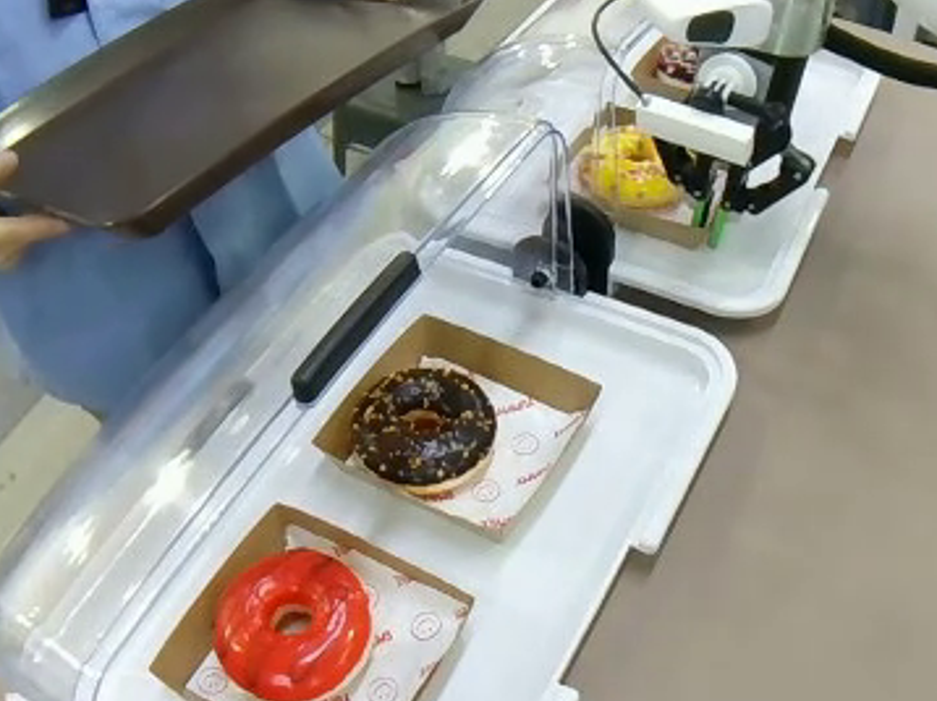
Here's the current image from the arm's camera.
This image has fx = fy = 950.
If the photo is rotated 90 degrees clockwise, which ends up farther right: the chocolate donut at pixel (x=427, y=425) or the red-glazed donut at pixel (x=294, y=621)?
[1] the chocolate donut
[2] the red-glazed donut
1
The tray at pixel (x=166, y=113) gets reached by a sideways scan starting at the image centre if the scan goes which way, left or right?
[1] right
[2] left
2
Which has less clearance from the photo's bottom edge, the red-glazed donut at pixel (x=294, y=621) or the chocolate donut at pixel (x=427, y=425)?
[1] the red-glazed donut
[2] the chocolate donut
1
